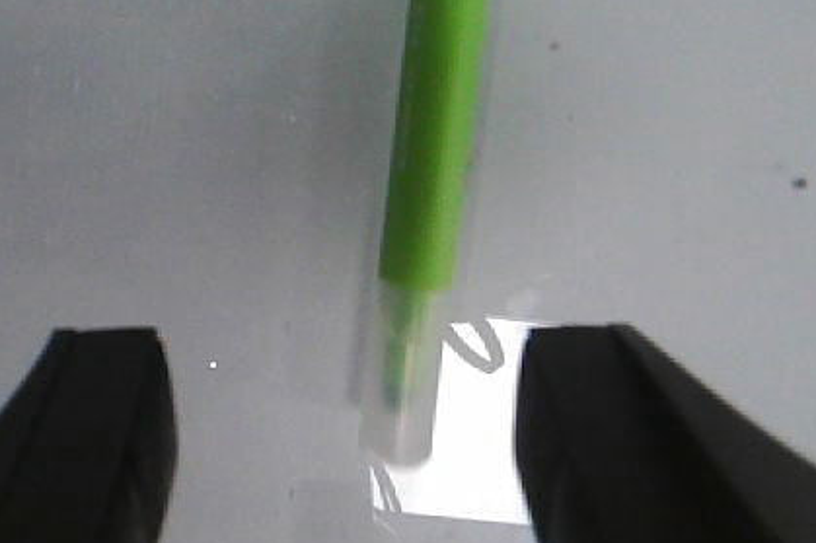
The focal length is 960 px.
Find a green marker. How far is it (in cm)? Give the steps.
Pixel: (446, 30)
Edges: (397, 121), (473, 130)
Apparent span = √((473 − 397)² + (130 − 121)²) = 77 px
Physical span ≈ 1.6 cm
Distance from the camera = focal length × physical span / apparent span = 960 × 1.6 / 77 = 19.9 cm
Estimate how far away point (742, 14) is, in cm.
20.6
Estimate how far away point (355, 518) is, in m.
0.211
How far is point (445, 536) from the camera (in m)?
0.211
